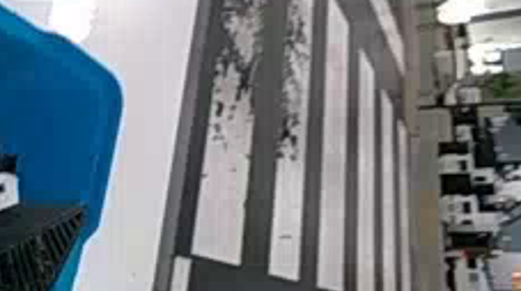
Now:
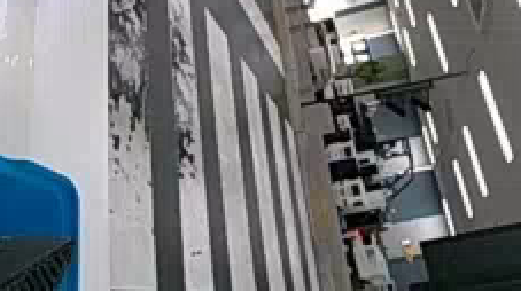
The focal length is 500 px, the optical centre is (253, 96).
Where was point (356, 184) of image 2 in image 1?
[468, 201]
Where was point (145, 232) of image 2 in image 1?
[236, 204]
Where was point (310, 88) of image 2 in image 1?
[431, 92]
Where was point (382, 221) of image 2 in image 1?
[491, 246]
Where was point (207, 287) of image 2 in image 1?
[292, 274]
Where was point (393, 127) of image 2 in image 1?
[520, 147]
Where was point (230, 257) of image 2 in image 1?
[320, 249]
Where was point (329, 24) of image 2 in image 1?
[461, 27]
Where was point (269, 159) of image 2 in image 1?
[376, 157]
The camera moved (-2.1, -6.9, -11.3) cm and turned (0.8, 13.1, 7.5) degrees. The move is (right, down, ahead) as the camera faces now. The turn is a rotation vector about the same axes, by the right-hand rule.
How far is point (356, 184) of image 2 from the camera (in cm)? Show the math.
Match in image 1: (468, 201)
Lens distortion: small
Corrected for the turn = (468, 201) rotated by (-0.8, -13.1, -7.5) degrees = (355, 181)
Shift in y = 181 − 184 = -3 px, too small to triangulate
Depth ≈ 950.1 cm
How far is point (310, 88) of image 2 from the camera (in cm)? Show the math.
Match in image 1: (431, 92)
Lens distortion: small
Corrected for the turn = (431, 92) rotated by (-0.8, -13.1, -7.5) degrees = (309, 84)
Shift in y = 84 − 88 = -4 px, too small to triangulate
Depth ≈ 802.5 cm
